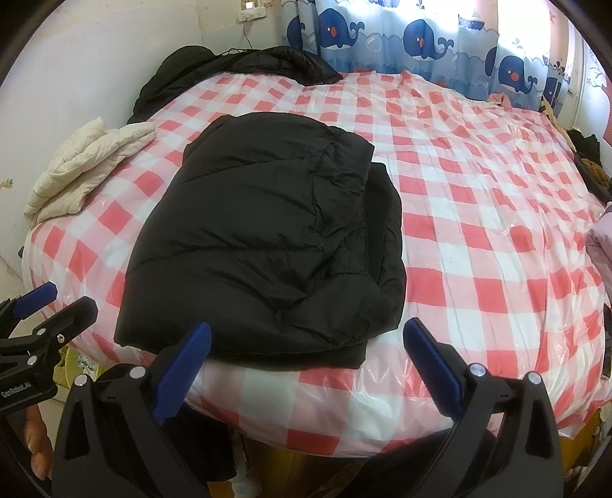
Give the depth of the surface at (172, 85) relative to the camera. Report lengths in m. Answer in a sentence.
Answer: I'd estimate 0.533m.
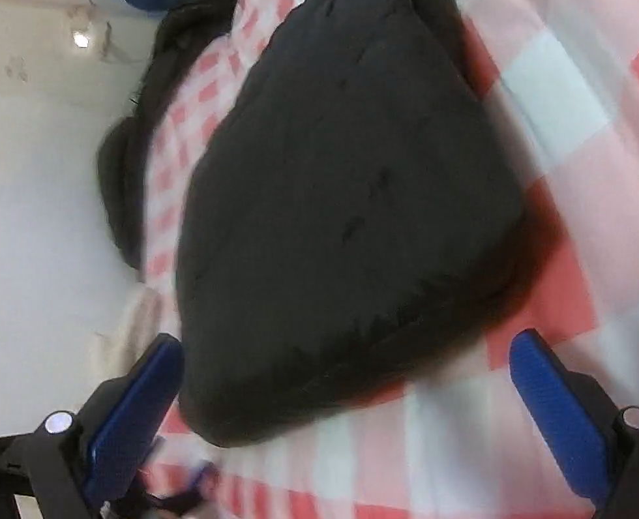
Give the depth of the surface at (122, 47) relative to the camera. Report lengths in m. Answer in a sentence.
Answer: I'd estimate 1.041m.
